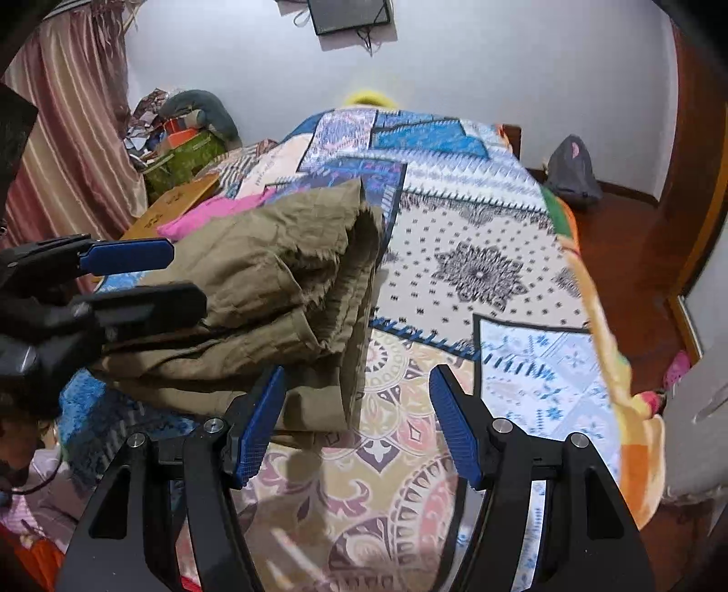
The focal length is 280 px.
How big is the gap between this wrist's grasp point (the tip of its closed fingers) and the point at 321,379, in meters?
0.022

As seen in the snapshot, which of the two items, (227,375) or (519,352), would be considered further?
(519,352)

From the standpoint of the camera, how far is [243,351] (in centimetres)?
12.5

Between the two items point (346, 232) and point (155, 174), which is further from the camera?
point (155, 174)

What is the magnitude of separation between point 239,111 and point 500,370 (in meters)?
2.006

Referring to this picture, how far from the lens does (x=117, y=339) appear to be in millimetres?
66

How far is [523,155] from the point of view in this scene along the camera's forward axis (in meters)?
1.310

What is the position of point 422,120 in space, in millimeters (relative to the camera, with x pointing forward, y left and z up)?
(617, -175, 478)

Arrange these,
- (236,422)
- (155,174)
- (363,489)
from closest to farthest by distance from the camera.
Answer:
(236,422)
(363,489)
(155,174)

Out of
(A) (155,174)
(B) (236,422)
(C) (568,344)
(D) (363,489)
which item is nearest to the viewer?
(B) (236,422)

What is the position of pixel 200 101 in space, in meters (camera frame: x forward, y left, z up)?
(1.239, 0.982, 1.270)

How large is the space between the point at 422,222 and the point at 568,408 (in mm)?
278

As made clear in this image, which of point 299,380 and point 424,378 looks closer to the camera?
point 299,380

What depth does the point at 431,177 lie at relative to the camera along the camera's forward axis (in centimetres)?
39.6

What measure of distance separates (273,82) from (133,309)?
1.835 meters

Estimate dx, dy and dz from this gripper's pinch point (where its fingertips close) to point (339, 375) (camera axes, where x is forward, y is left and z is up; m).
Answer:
(0.016, 0.010, -0.002)

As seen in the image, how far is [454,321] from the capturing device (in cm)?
22.9

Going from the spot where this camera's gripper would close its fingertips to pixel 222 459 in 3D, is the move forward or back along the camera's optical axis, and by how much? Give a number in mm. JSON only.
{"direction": "back", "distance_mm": 66}

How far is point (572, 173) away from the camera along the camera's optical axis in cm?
102.5

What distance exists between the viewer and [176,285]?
0.085m

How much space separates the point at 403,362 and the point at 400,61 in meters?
1.609

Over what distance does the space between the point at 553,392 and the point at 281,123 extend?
1.886 m

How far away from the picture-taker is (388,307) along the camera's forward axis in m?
0.230

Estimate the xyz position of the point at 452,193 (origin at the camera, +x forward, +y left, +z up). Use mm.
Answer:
(377, -142, 160)

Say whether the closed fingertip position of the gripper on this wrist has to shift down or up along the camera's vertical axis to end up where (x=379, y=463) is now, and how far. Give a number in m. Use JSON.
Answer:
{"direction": "down", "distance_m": 0.051}

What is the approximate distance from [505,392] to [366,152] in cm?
42.3

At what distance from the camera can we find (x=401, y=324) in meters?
0.214
